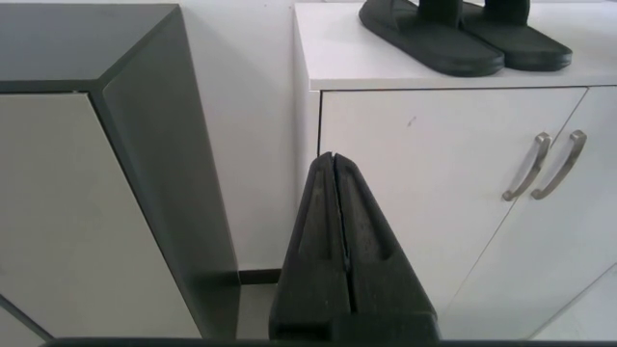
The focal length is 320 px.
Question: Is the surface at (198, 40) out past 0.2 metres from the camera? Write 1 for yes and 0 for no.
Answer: 1

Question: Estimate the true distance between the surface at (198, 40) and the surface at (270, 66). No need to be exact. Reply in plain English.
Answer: The vector from the surface at (198, 40) to the surface at (270, 66) has a length of 0.12 metres.

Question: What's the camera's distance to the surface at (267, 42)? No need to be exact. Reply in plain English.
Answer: The camera sees the surface at (267, 42) at a depth of 0.52 metres.

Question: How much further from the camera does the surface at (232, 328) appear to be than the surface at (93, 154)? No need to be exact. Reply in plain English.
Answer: Measured from the camera, the surface at (232, 328) sits behind the surface at (93, 154) by 0.49 metres.

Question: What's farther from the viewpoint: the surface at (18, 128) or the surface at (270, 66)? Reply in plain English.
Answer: From the camera's viewpoint, the farther of the surface at (18, 128) and the surface at (270, 66) is the surface at (270, 66).

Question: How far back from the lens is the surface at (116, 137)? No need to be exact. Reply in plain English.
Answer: Looking through the camera, the surface at (116, 137) is about 0.30 metres away.

